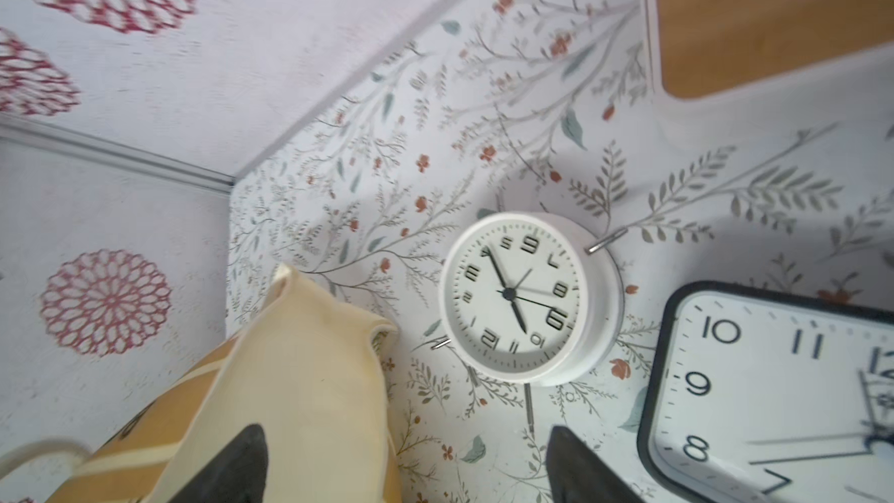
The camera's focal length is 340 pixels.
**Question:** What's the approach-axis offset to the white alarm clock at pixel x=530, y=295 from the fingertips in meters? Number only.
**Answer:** 0.120

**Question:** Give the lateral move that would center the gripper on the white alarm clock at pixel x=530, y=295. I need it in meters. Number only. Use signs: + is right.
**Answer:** 0.077

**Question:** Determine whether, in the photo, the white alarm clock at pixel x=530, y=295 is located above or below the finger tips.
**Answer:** above

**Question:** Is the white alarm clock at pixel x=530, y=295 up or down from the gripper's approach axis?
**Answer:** down

